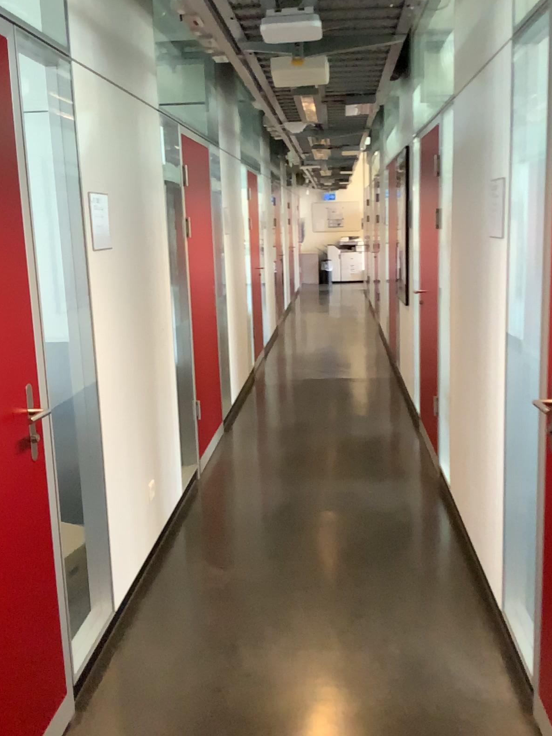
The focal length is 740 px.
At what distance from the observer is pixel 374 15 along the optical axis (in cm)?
268

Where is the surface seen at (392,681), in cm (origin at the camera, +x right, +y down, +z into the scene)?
(40, 107, 256)

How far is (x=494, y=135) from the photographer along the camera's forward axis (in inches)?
113

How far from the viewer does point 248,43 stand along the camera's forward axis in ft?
9.98

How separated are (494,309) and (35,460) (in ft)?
6.05

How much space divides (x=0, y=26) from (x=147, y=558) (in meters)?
2.41

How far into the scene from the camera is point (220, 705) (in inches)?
97.5

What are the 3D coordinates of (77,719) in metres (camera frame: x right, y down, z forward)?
(-0.64, 1.13, 2.44)

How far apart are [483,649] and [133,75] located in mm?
2830

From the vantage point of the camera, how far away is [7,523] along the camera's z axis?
80.2 inches

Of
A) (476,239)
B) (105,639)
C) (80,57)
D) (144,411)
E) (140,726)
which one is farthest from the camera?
(144,411)

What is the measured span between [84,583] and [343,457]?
2318 millimetres

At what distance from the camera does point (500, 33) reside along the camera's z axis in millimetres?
2725

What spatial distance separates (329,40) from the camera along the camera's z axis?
2.97 metres

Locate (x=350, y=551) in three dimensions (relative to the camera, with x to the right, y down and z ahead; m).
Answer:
(0.35, 0.87, 3.54)

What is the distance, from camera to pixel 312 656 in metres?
2.72

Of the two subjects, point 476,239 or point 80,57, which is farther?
point 476,239

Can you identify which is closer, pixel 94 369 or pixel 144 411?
pixel 94 369

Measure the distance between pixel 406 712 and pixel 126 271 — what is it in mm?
2043

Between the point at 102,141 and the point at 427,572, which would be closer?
the point at 102,141

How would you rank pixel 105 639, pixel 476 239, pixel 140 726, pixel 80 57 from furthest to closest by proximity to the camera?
pixel 476 239, pixel 105 639, pixel 80 57, pixel 140 726

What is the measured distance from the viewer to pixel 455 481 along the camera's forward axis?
12.4 feet

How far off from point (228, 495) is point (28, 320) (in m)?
2.42
